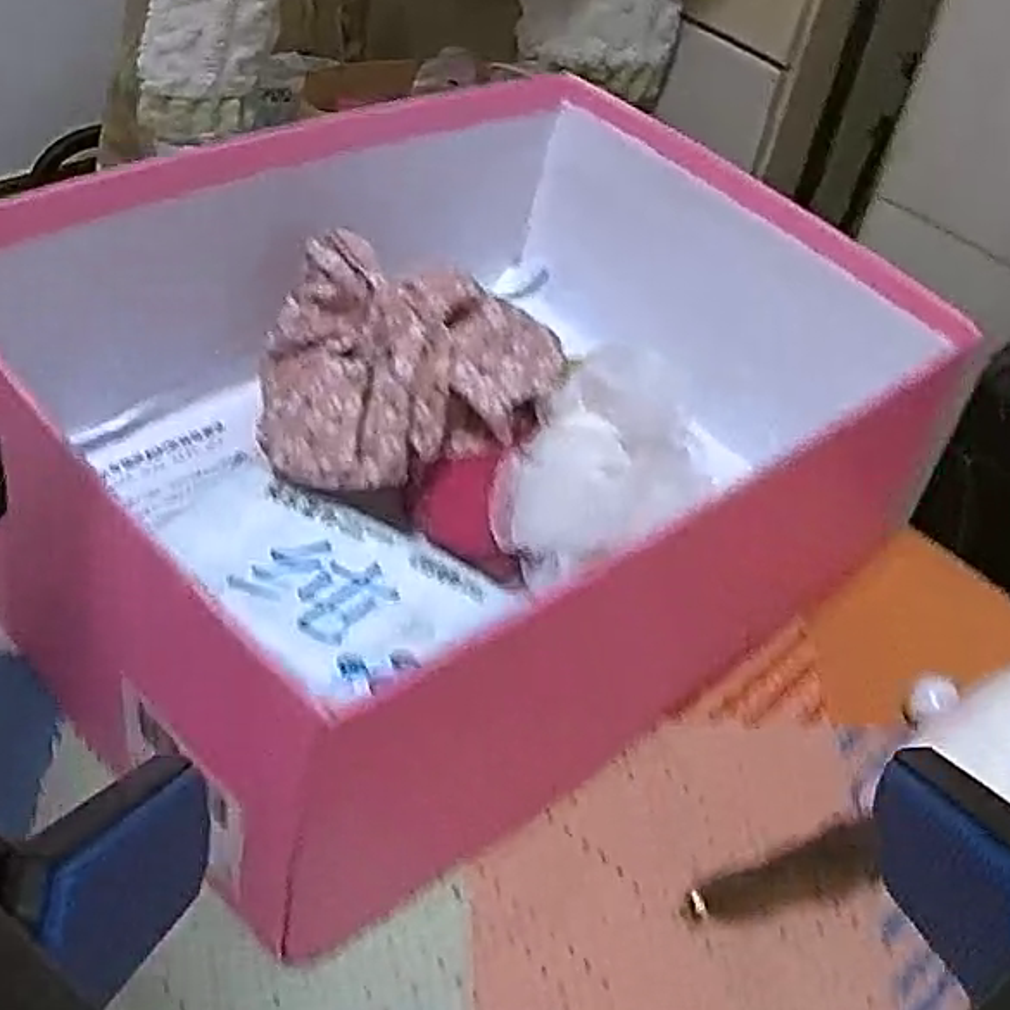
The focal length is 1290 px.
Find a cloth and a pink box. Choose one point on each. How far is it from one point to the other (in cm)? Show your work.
Cloth: pixel (382, 373), depth ≈ 41.0 cm
Pink box: pixel (64, 311), depth ≈ 39.3 cm
Offset in the image plane ≈ 10.5 cm
Depth offset = 41.0 − 39.3 = 1.7 cm
Total distance = √(offset in the image plane² + depth offset²) = √(10.5² + 1.7²) = 10.6 cm
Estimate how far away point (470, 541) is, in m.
0.419
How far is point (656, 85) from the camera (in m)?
1.405
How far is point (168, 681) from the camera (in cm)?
28.6
